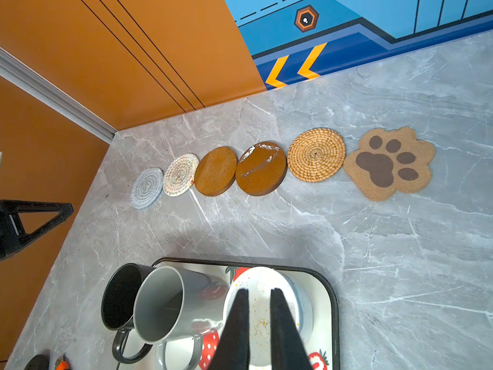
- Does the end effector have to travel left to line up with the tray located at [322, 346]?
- no
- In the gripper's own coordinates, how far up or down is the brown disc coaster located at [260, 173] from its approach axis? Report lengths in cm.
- down by 11.1 cm
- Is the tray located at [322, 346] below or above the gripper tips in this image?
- below
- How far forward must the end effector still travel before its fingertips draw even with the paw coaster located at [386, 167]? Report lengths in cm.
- 24.9 cm
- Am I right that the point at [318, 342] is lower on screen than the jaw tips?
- yes
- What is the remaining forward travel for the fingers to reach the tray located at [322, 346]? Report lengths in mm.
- 96 mm
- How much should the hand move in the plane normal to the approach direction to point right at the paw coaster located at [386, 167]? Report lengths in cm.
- right by 19.7 cm, down by 6.3 cm
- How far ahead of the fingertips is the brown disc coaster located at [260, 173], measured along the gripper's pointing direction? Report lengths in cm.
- 32.6 cm
